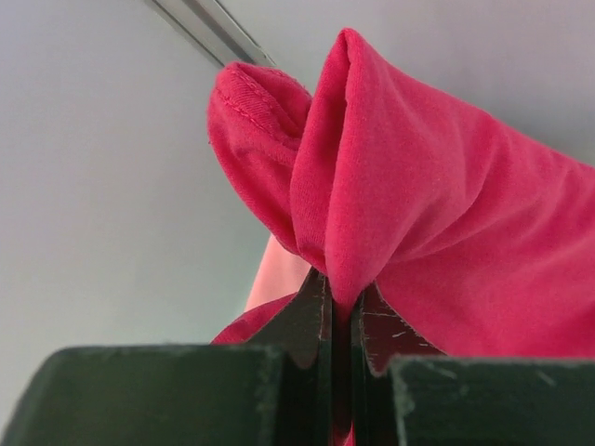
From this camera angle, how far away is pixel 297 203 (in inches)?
4.42

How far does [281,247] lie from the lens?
0.337m

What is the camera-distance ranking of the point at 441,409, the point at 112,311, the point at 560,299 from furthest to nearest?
the point at 112,311 → the point at 560,299 → the point at 441,409

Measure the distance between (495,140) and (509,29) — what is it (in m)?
0.103

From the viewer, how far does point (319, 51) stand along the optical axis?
333 mm

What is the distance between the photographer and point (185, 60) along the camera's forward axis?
35.4 cm

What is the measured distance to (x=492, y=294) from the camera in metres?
0.165

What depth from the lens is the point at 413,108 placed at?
12.8 cm

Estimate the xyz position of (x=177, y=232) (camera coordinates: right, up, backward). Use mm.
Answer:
(-115, -9, -402)

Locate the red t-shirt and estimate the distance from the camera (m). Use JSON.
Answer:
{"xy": [461, 214], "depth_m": 0.142}

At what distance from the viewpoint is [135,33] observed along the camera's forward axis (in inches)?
12.52

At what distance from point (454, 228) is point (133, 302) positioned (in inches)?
12.97

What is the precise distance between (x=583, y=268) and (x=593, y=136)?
13.5 centimetres

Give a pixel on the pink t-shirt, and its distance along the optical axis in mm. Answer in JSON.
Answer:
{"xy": [278, 274], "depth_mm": 330}

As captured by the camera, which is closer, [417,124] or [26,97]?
[417,124]

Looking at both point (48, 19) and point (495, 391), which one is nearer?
point (495, 391)

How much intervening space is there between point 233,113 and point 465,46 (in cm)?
19.2

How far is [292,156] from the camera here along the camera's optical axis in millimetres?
116

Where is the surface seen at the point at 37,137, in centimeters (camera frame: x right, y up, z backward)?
(-17.7, 5.9, -29.4)
